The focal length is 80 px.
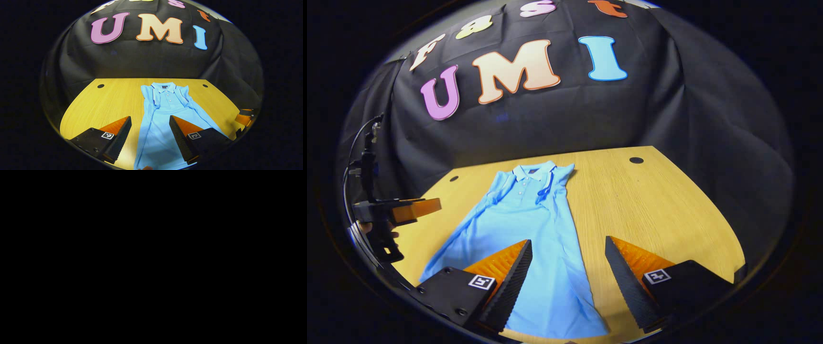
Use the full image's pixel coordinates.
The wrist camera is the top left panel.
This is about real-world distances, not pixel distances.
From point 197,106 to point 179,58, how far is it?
40.8 cm

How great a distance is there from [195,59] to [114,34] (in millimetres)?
653

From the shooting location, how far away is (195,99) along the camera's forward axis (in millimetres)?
365

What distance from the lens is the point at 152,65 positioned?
1.733ft

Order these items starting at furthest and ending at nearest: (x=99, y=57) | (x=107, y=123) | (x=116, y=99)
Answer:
(x=99, y=57) > (x=116, y=99) > (x=107, y=123)

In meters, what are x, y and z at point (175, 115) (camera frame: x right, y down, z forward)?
(0.096, 0.134, 0.276)

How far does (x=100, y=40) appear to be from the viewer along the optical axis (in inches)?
13.27

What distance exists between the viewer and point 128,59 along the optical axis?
0.473 m

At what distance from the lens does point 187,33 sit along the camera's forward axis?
389 mm

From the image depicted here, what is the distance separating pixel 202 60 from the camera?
537 mm

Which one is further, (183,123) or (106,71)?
(106,71)

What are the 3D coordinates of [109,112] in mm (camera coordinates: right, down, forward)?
(-174, 125, 260)

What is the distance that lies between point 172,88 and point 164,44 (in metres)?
0.343

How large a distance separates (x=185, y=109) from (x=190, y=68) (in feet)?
1.429

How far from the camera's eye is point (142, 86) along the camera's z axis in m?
0.439

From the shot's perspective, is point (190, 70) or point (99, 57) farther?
point (190, 70)

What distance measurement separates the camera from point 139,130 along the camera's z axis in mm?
211

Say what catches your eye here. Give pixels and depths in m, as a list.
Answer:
- wooden table (111, 101): 0.321 m
- light blue polo shirt (165, 113): 0.283 m
